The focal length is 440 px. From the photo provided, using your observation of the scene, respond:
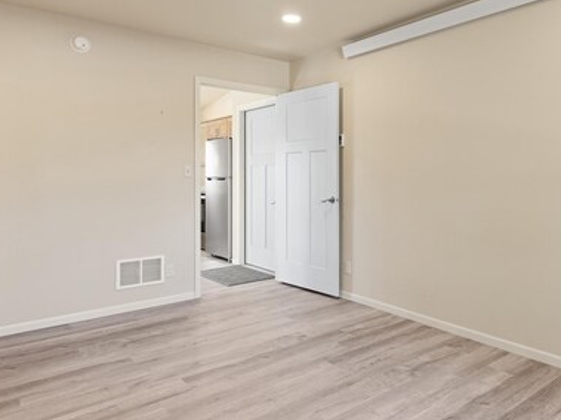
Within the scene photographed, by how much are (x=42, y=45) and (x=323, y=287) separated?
312 centimetres

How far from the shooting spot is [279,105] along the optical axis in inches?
188

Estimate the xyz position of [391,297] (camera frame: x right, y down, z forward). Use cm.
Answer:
(98, 76, 379)

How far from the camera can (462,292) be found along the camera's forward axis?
319cm

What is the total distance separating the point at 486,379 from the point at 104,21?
154 inches

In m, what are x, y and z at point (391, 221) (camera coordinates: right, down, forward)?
(0.97, 0.09, 3.75)

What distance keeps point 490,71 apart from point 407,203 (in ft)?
3.97

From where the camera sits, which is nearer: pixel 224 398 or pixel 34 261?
pixel 224 398

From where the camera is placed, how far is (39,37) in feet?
11.9

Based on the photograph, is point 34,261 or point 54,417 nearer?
point 54,417

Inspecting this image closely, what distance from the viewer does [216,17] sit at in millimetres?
3590

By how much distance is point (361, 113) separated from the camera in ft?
13.1

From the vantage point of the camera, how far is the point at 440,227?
333cm

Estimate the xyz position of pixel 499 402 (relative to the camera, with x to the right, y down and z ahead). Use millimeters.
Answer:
(1162, 1021, 2250)

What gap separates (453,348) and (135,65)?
3.46m

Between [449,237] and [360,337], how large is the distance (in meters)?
1.01

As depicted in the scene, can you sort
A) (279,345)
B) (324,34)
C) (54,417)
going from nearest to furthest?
(54,417) < (279,345) < (324,34)

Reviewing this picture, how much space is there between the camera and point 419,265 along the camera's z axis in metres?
3.52

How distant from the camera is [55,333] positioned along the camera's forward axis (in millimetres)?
3616

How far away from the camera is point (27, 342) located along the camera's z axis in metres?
3.45

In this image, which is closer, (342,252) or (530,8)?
(530,8)

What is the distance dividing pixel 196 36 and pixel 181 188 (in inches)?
55.1

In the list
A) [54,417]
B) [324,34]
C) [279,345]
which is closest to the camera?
[54,417]
